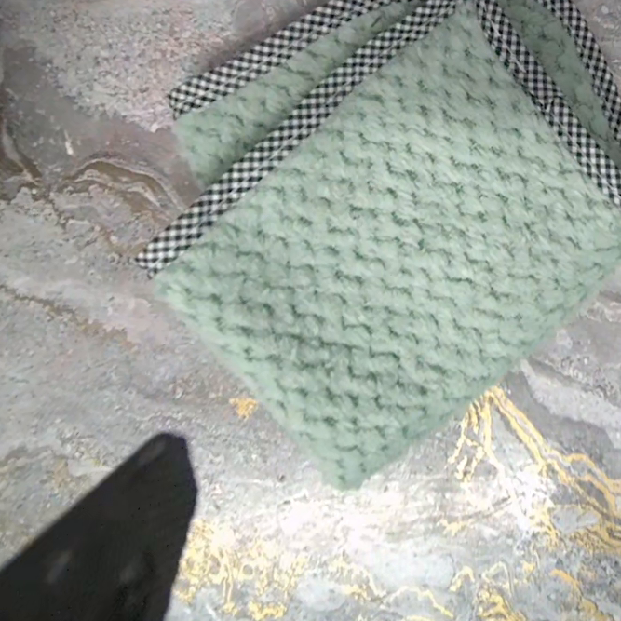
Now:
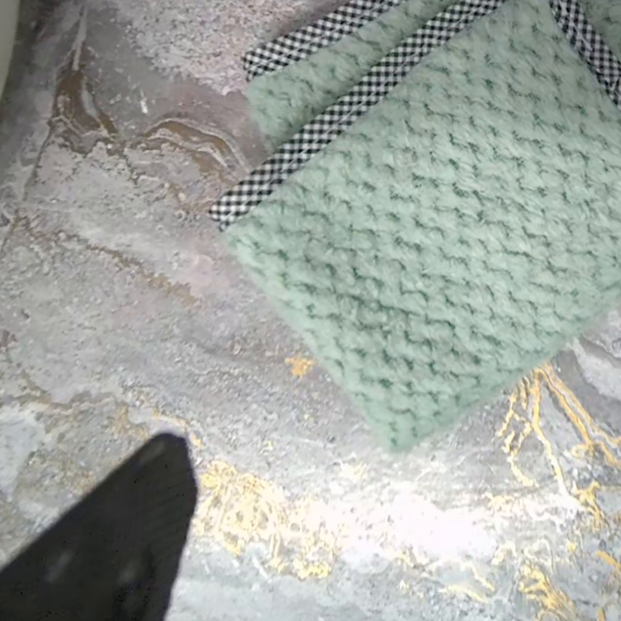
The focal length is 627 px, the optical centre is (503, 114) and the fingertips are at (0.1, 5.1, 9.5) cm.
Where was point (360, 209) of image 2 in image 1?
[297, 244]
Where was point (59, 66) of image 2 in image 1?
out of view
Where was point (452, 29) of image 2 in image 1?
[383, 55]
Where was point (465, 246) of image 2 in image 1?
[406, 275]
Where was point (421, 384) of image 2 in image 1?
[367, 420]
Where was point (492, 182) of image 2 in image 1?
[431, 210]
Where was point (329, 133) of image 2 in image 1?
[259, 170]
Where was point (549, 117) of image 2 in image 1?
[486, 142]
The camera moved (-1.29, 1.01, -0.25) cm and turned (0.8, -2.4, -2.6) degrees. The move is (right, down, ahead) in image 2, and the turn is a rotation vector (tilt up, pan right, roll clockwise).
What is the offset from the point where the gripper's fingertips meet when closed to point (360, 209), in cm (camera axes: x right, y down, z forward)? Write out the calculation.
Same point in image 1: (297, 244)
Lens distortion: small
Without the rotation = (297, 244) rotated by (-0.8, 2.4, 2.6) degrees = (319, 243)
Shift in x = 319 - 360 = -41 px
Pixels from centre = 319 - 503 = -184 px
Depth = (focal length × move right - pixels from centre × move ahead) / shift = (627 × (-1.29) - (-184) × (-0.25)) / (-41) = (-808.83 - 46) / (-41) = -854.83 / (-41) = 20.8 cm
Right of the camera ≈ -4.8 cm
Down from the camera ≈ 2.9 cm
Offset = (right, down, depth) - fingertips = (-4.8, 2.9, 20.8) - (0.1, 5.1, 9.5) = (-4.9, -2.2, 11.3) cm
Would the fingertips close on that exact spot? no
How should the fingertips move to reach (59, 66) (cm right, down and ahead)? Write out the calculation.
Same point in image 1: out of view, so can't triangulate
Depth ≈ 23.3 cm
Right of the camera = (x - centre x) × depth / focal length = (59 - 503) × 23.3 / 627 = -16.5 cm
Down from the camera = (y - centre y) × depth / focal length = (66 - 114) × 23.3 / 627 = -1.8 cm
Offset = (right, down, depth) - fingertips = (-16.5, -1.8, 23.3) - (0.1, 5.1, 9.5) = (-16.6, -6.9, 13.8) cm
Would the fingertips close on that exact spot? no
